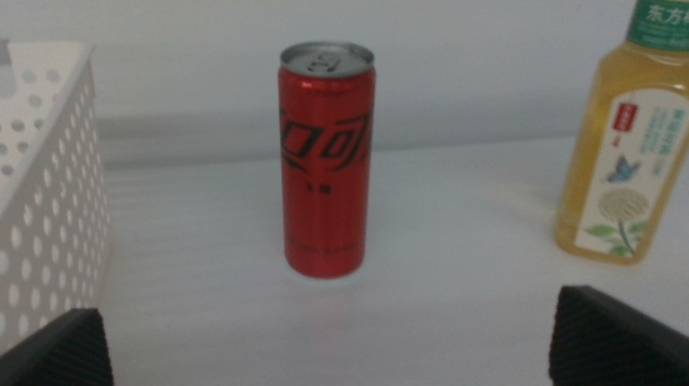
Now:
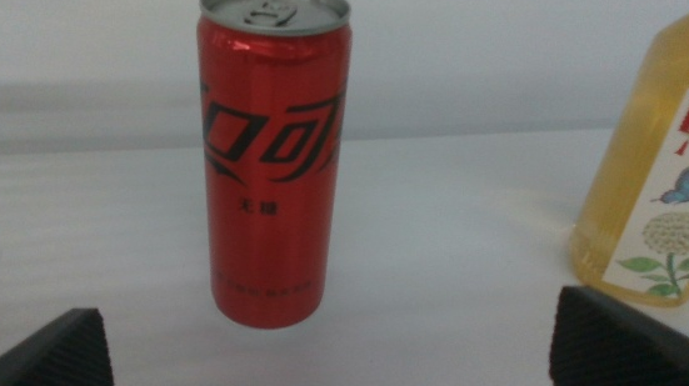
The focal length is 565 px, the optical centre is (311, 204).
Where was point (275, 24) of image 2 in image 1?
[327, 70]
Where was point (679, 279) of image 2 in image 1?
[630, 241]
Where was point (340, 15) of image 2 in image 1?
[368, 61]
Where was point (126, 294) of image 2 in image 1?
[226, 259]
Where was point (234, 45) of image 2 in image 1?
[301, 84]
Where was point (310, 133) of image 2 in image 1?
[351, 137]
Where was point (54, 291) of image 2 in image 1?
[176, 258]
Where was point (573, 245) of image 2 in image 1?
[555, 222]
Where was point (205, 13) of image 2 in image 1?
[283, 64]
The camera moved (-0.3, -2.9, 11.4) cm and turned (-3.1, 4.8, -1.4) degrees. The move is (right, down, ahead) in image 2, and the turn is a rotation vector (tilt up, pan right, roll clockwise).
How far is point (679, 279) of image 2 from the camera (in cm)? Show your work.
Same point in image 1: (630, 241)
Lens distortion: small
Without the rotation = (630, 241) rotated by (3.1, -4.8, 1.4) degrees = (569, 216)
Parallax in x = 569 − 679 = -110 px
Pixels from centre = 569 − 311 = 258 px
Depth = (focal length × move right − pixels from centre × move ahead) / parallax = (565 × (-0.3) − 258 × 11.4) / (-110) = (-169.5 − 2941.2) / (-110) = -3110.7 / (-110) = 28.3 cm
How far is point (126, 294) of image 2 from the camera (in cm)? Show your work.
Same point in image 1: (226, 259)
Lens distortion: small
Without the rotation = (226, 259) rotated by (3.1, -4.8, 1.4) degrees = (176, 226)
Parallax in y = 226 − 294 = -68 px
Pixels from centre = 226 − 204 = 22 px
Depth = (focal length × move down − pixels from centre × move ahead) / parallax = (565 × (-2.9) − 22 × 11.4) / (-68) = (-1638.5 − 250.8) / (-68) = -1889.3 / (-68) = 27.8 cm
